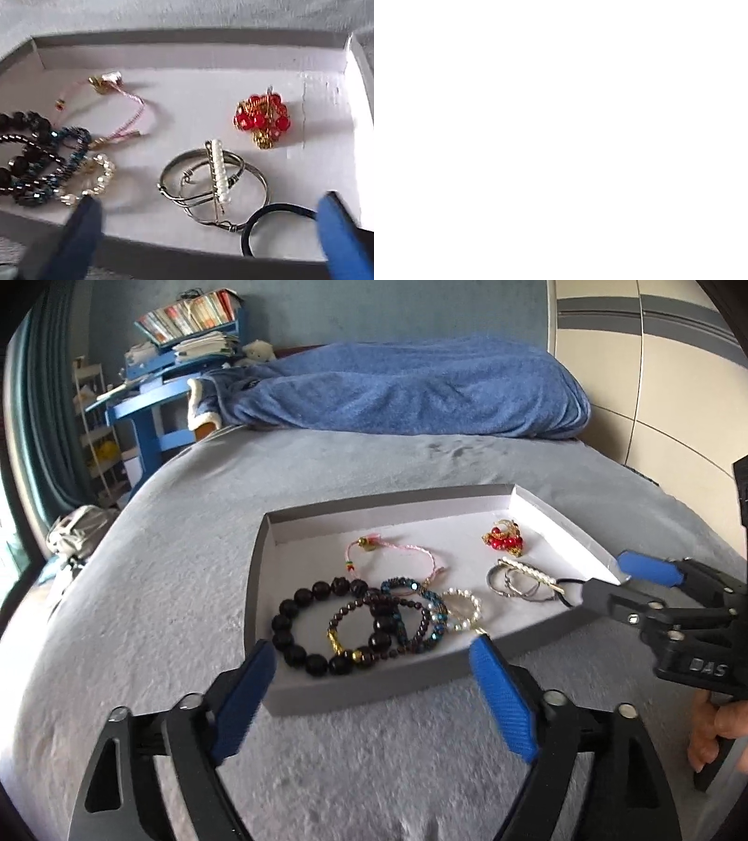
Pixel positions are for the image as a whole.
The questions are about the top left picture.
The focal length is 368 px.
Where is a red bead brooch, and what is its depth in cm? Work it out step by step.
Pixel: (263, 120)
Edges: (247, 132), (282, 98)
Size in pixels = √((282 − 247)² + (132 − 98)²) = 49 px
Real size ≈ 3.1 cm
Depth = focal length × real size ÷ size in pixels = 368 × 3.1 ÷ 49 = 23.3 cm
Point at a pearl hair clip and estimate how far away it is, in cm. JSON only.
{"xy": [218, 168], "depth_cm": 19.7}
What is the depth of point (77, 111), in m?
0.271
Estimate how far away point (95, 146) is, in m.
0.231
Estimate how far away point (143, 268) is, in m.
0.143
